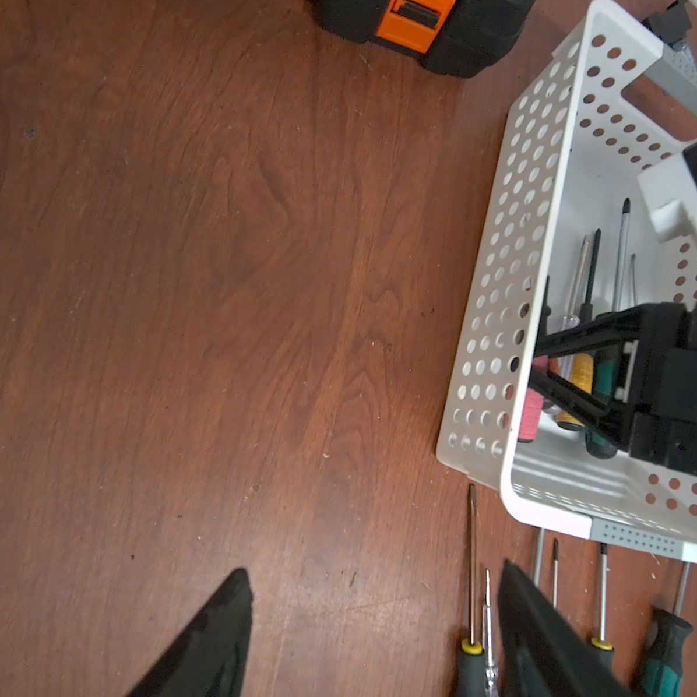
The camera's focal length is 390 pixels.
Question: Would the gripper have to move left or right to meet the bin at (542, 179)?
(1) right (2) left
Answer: 1

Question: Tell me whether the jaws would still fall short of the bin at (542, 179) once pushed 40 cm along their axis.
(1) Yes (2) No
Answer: 2

